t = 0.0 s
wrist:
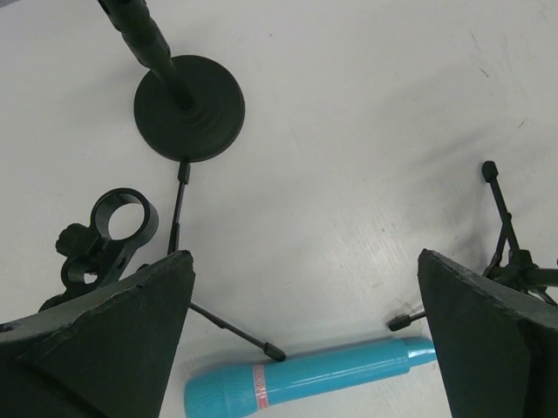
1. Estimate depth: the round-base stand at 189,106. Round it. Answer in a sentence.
In camera coordinates, the round-base stand at 189,106 has a depth of 38 cm.
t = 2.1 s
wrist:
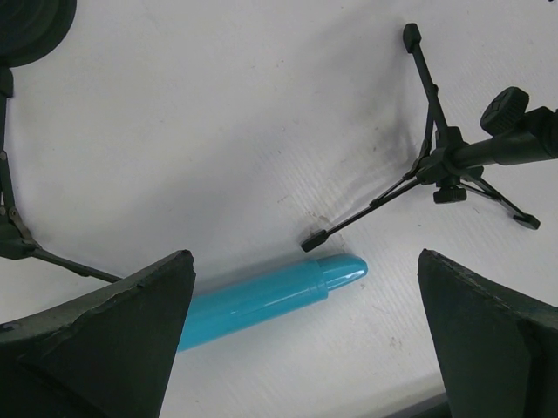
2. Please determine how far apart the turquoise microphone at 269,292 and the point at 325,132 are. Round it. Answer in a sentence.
Taking depth into account, the turquoise microphone at 269,292 and the point at 325,132 are 13 cm apart.
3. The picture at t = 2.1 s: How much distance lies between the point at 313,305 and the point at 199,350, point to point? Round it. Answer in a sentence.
The distance from the point at 313,305 to the point at 199,350 is 10 cm.
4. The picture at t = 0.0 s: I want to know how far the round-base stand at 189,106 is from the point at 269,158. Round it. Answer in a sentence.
The vector from the round-base stand at 189,106 to the point at 269,158 has a length of 9 cm.
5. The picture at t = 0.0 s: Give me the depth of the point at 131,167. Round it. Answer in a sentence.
The point at 131,167 has a depth from the camera of 39 cm.
